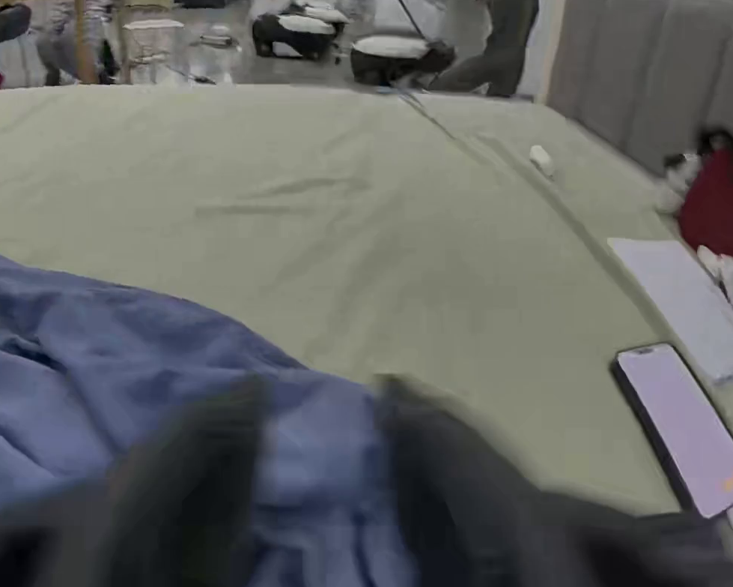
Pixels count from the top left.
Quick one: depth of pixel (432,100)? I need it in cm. The depth is 83.8 centimeters.
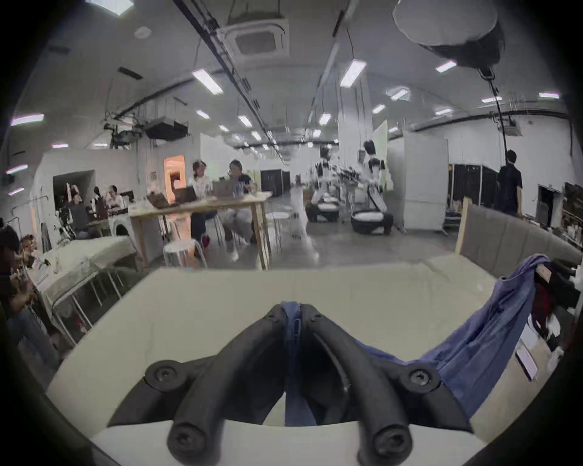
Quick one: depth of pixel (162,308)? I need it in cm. The depth is 54.1 centimeters.
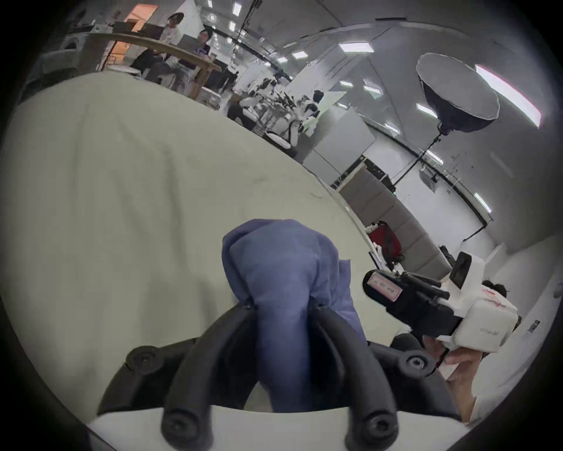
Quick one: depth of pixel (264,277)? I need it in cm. The depth is 9.7 centimeters.
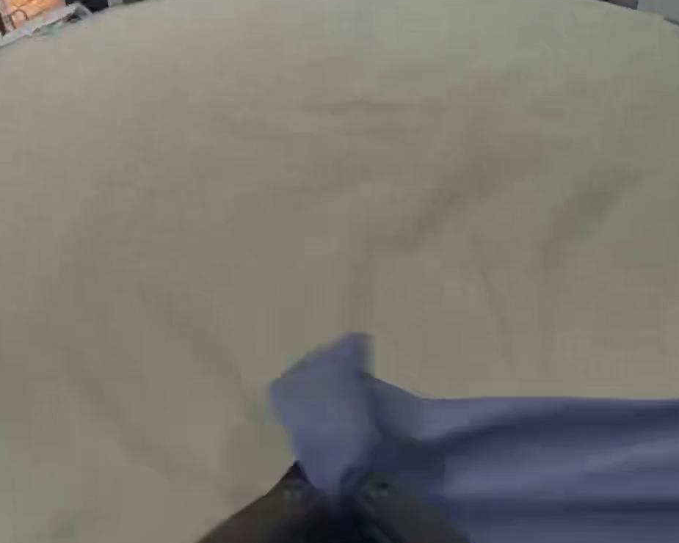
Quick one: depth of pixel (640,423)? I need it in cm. The depth is 11.1 centimeters.
